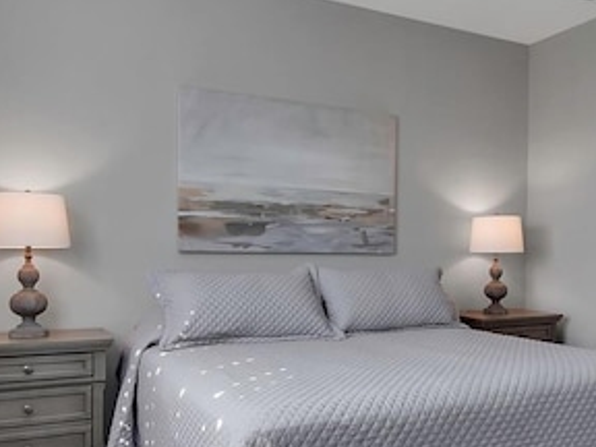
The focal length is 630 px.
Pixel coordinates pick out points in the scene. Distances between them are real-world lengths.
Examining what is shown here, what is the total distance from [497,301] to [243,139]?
191 centimetres

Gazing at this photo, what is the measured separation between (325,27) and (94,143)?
1523 millimetres

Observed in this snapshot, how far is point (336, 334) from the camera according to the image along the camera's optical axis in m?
3.04

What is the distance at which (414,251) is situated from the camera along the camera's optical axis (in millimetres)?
4048

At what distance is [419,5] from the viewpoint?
390 centimetres

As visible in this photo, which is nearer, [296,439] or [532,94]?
[296,439]

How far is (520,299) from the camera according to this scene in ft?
14.3

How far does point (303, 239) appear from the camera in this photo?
3.74m

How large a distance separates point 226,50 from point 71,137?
97 cm

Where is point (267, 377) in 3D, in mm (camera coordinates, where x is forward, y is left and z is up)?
(2062, 93, -510)

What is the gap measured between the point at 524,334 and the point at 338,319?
1.44 m

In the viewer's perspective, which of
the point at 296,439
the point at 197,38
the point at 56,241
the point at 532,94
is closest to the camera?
the point at 296,439

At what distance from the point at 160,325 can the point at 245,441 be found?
147cm

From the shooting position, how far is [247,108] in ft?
12.0

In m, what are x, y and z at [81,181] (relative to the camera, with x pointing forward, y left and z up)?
(3.32, 1.07, 0.20)

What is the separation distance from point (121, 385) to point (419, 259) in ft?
6.61

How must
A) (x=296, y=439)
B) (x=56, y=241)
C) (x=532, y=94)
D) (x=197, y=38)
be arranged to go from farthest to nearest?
(x=532, y=94)
(x=197, y=38)
(x=56, y=241)
(x=296, y=439)

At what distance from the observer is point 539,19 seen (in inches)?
160

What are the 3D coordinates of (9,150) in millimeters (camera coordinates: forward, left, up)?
(3212, 1369, 340)

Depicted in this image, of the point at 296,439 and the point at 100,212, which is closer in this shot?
the point at 296,439

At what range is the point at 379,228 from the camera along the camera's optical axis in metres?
3.94

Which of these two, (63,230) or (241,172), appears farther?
(241,172)

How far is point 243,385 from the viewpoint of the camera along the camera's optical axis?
1963 millimetres
